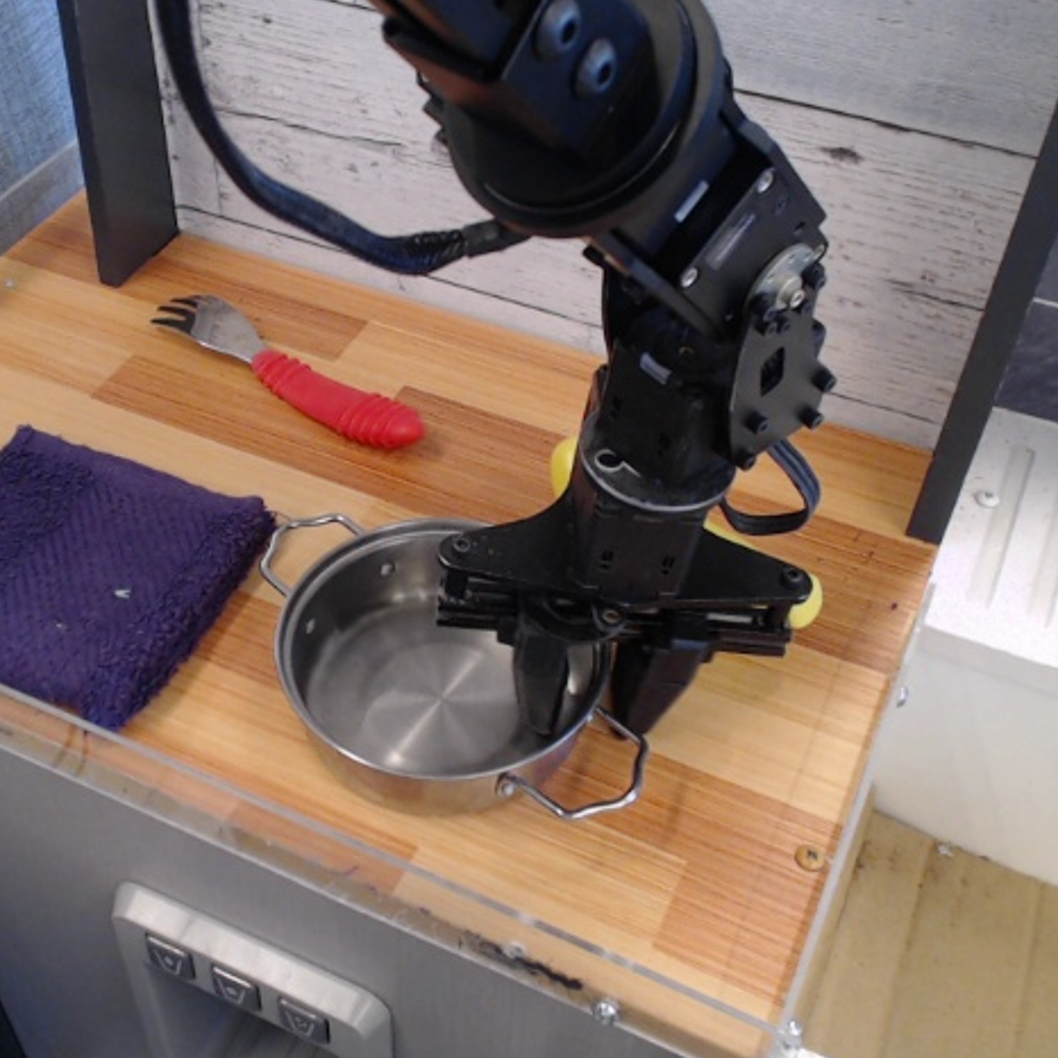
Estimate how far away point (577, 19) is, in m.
0.201
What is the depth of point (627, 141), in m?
0.224
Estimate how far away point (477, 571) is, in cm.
37.9
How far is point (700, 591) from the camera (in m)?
0.379
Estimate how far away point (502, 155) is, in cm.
23.5
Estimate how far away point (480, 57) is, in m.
0.204
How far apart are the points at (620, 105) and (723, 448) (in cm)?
12.9
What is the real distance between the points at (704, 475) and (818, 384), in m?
0.035
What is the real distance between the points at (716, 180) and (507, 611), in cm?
16.3
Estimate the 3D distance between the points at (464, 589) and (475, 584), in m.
0.007
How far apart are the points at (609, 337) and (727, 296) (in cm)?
6.0
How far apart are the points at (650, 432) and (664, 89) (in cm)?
12.1
